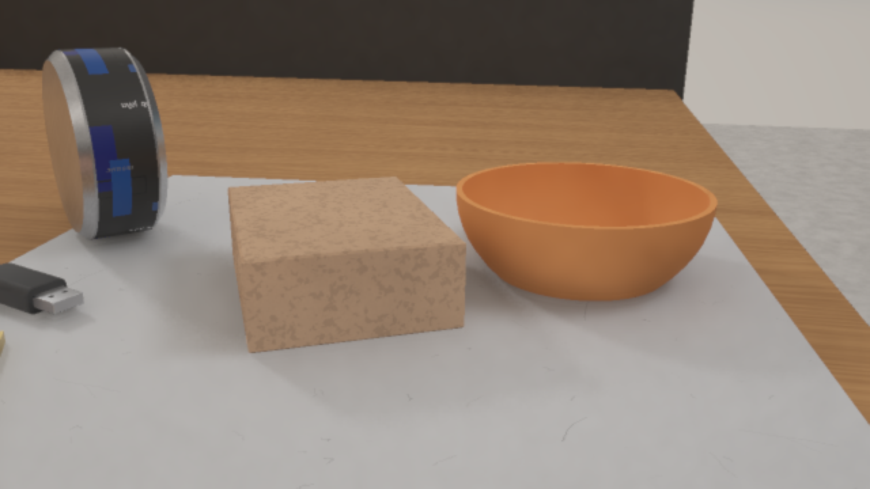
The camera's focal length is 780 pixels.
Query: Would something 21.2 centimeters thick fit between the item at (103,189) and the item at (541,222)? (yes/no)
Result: no
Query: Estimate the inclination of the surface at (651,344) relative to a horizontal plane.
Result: 0 degrees
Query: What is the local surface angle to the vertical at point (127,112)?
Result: 28 degrees
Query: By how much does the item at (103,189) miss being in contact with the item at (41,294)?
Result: 3.8 centimeters
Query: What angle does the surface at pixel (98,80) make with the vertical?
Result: 49 degrees
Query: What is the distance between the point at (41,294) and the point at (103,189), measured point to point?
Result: 6.1 centimeters
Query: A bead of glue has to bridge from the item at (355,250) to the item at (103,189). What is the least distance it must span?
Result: 3.2 centimeters
